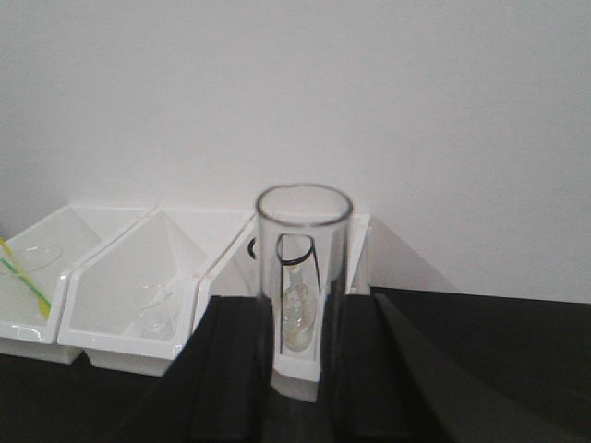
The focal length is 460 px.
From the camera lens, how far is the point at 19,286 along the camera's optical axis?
0.61 meters

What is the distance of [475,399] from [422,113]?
498 mm

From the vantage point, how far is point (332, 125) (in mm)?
567

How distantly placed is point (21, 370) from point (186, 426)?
58.9cm

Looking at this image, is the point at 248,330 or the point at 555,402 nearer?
the point at 248,330

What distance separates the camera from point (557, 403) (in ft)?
1.46

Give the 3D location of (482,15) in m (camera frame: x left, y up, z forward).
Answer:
(-0.193, 0.200, 0.480)

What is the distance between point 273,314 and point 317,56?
0.48m

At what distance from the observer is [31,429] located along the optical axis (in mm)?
465

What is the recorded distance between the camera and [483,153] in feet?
1.76

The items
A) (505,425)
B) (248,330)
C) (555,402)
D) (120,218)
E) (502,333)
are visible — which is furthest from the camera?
(120,218)

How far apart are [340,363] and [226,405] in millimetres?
25

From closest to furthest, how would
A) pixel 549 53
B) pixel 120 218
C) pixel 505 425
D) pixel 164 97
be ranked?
pixel 505 425
pixel 549 53
pixel 164 97
pixel 120 218

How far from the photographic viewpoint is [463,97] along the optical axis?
516mm

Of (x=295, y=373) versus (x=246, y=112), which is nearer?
(x=295, y=373)

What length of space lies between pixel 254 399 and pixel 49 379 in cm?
55.0

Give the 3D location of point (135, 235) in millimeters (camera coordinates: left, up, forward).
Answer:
(213, -38, 612)

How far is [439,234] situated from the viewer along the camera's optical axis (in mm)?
591

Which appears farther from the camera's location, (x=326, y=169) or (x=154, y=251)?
(x=154, y=251)

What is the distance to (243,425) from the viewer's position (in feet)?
0.24

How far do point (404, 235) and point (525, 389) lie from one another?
22.1 cm

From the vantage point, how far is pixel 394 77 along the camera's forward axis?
1.725 ft

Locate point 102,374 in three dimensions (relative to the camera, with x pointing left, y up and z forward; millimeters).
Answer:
(222, -191, 530)
